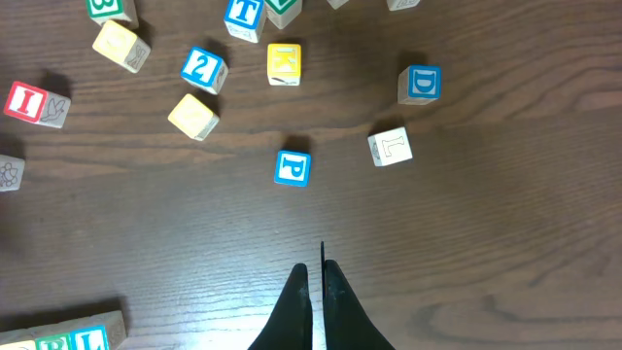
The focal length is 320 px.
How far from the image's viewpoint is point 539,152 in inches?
13.25

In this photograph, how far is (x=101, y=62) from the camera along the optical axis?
12.12 inches

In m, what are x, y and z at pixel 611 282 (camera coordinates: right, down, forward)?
(0.333, 0.119, 0.343)

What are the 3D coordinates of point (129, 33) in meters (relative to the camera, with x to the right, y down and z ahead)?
(-0.159, -0.125, 0.279)

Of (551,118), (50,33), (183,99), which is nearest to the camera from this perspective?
(183,99)

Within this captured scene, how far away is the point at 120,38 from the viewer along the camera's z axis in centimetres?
27.8

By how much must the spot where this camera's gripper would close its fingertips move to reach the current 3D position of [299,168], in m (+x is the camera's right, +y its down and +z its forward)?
(-0.007, -0.039, 0.194)

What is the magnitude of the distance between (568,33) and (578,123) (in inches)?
3.88

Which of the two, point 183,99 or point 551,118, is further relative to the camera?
point 551,118

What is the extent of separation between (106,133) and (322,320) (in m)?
0.32

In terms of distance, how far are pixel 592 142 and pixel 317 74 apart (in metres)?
0.31

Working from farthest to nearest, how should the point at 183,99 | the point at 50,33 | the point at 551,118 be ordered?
the point at 551,118 > the point at 50,33 > the point at 183,99

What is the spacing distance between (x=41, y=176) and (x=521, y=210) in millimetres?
492

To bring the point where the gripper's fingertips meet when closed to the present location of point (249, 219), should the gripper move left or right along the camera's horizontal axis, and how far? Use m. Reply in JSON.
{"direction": "left", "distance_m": 0.059}

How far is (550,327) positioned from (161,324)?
0.41 meters

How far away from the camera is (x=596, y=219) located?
0.34 m

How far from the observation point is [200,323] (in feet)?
1.03

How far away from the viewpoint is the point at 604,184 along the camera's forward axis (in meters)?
0.34

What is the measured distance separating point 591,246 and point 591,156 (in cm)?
9.9

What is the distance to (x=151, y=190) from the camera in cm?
31.1

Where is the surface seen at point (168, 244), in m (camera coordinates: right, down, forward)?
(-0.138, 0.071, 0.313)

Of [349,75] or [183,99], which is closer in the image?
[183,99]

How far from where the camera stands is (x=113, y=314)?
0.30m

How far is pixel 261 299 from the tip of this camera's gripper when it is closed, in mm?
247

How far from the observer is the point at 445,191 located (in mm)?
330

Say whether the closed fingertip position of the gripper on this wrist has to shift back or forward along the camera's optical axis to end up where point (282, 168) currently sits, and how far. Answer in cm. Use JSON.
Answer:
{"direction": "forward", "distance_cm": 19.4}

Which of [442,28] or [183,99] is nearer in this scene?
[183,99]
